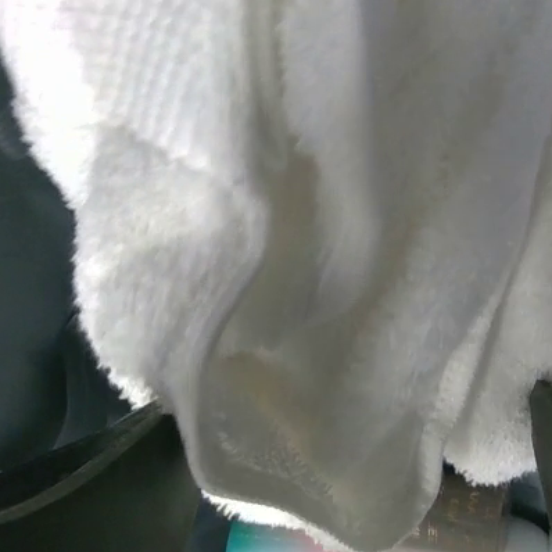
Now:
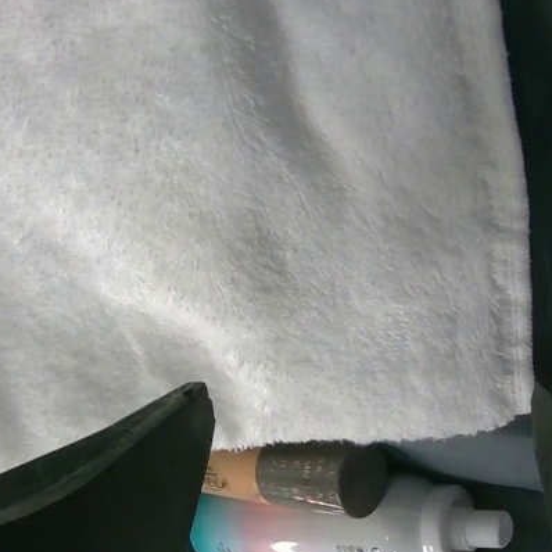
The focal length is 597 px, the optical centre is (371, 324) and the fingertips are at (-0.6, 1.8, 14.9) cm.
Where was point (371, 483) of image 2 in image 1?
[502, 531]
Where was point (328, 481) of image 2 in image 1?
[480, 525]
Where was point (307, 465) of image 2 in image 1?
[454, 507]
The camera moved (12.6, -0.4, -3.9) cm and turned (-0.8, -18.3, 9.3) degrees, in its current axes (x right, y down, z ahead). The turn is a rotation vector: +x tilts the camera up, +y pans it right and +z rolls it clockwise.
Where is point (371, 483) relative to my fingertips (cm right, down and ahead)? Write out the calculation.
Same point in image 1: (502, 531)
Lens distortion: small
Corrected for the turn = (502, 531) rotated by (0.8, 18.3, -9.3) degrees = (761, 507)
Disparity in x = 761 - 371 = 390 px
Pixels from centre = 761 - 371 = 390 px
Depth = (focal length × move right - pixels from centre × move ahead) / disparity = (597 × 12.6 - 390 × (-3.9)) / 390 = (7522.2 - (-1521)) / 390 = 9043.2 / 390 = 23.2 cm
Right of the camera = (x - centre x) × depth / focal length = (371 - 371) × 23.2 / 597 = 0.0 cm
Down from the camera = (y - centre y) × depth / focal length = (483 - 324) × 23.2 / 597 = 6.2 cm
From the fingertips = (right, down, depth) - fingertips = (0.0, 6.2, 23.2) - (-0.6, 1.8, 14.9) = (0.6, 4.4, 8.3) cm
Between the fingers? no
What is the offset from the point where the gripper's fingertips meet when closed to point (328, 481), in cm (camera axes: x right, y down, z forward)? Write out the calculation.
Same point in image 1: (480, 525)
Lens distortion: small
Corrected for the turn = (480, 525) rotated by (0.8, 18.3, -9.3) degrees = (732, 502)
Disparity in x = 732 - 328 = 404 px
Pixels from centre = 732 - 371 = 361 px
Depth = (focal length × move right - pixels from centre × move ahead) / disparity = (597 × 12.6 - 361 × (-3.9)) / 404 = (7522.2 - (-1407.9)) / 404 = 8930.1 / 404 = 22.1 cm
Right of the camera = (x - centre x) × depth / focal length = (328 - 371) × 22.1 / 597 = -1.6 cm
Down from the camera = (y - centre y) × depth / focal length = (481 - 324) × 22.1 / 597 = 5.8 cm
From the fingertips = (right, down, depth) - fingertips = (-1.6, 5.8, 22.1) - (-0.6, 1.8, 14.9) = (-1.0, 4.0, 7.2) cm
Between the fingers? no
